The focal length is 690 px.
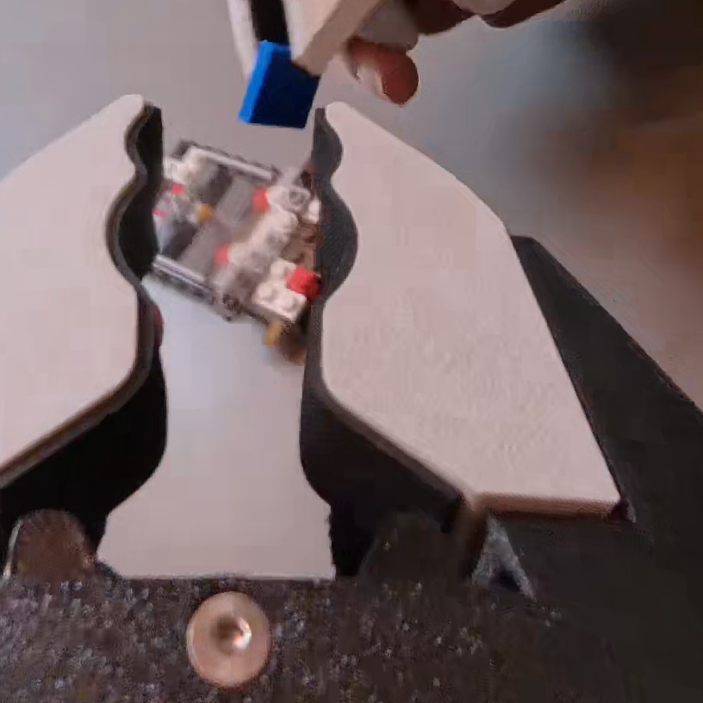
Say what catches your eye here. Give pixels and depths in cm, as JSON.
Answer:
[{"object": "partly built brick model", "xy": [234, 225], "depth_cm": 23.9}]

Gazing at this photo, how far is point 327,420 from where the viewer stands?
0.07 m

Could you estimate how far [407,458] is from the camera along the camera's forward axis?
72mm

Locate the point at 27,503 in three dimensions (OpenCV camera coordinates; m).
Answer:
(-0.030, 0.013, 0.065)

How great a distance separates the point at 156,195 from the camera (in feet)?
0.83

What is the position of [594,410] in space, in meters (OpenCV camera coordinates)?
(0.024, 0.004, 0.079)

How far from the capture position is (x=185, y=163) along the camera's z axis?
25.6cm

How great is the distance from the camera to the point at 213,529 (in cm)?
21.3

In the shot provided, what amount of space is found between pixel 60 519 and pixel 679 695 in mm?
47

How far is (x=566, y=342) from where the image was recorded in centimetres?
8.5

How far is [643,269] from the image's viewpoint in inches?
8.36

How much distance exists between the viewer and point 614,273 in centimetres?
21.3

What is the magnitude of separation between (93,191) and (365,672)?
6.8cm
